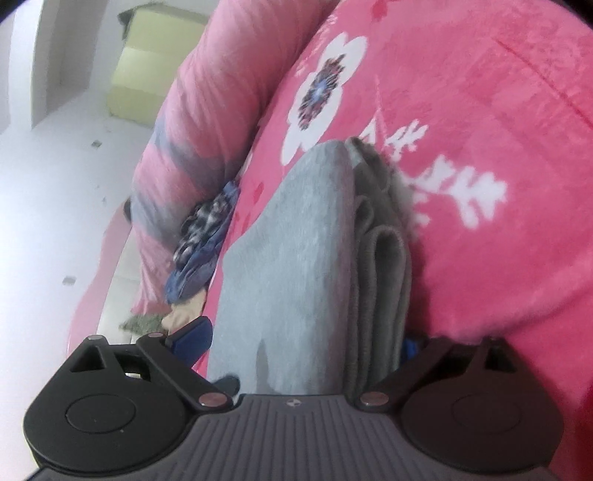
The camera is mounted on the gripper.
Question: Of the rolled pink quilt at 208,122 and the surface at 132,131, which one is farther from the camera? (Use "None" if it's out of view.)
Answer: the surface at 132,131

Question: Check: the surface at 494,424 nearer than 90 millimetres to camera? Write 1 for yes and 0 for no.
Answer: 1

